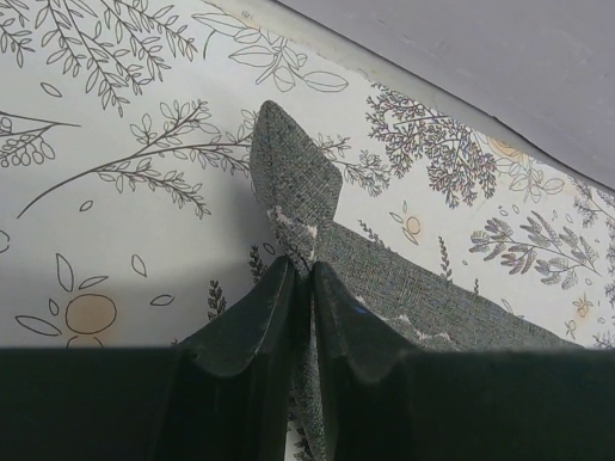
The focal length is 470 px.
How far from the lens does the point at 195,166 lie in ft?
0.487

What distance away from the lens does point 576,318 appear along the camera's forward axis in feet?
0.817

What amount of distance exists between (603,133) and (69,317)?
275mm

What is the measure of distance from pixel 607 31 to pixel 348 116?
0.368 ft

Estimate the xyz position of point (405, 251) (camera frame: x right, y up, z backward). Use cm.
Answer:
(4.0, -0.8, -19.1)

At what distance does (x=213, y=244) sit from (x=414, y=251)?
87mm

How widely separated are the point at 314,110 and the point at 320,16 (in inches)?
1.98

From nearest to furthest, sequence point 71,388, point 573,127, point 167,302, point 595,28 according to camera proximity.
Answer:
point 71,388 < point 167,302 < point 595,28 < point 573,127

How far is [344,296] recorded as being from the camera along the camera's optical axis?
4.34 inches

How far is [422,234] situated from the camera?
0.197 metres

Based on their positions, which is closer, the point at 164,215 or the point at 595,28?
the point at 164,215

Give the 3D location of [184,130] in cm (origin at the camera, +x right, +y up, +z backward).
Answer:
(-3.9, 3.2, -14.8)

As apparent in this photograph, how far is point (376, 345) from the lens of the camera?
0.082m

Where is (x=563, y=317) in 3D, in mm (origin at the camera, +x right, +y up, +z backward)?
(133, -45, -242)

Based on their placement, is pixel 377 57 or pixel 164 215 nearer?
pixel 164 215

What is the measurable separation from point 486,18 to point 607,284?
0.175 meters

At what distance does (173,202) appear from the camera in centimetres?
14.3

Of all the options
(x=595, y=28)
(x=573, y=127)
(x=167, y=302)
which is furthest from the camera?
(x=573, y=127)

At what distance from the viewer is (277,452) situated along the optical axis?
10.7 centimetres

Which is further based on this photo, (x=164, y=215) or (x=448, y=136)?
(x=448, y=136)

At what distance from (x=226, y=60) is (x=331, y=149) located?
0.050 m

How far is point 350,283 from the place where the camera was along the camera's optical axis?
170 mm

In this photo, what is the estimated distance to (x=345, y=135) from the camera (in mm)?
182
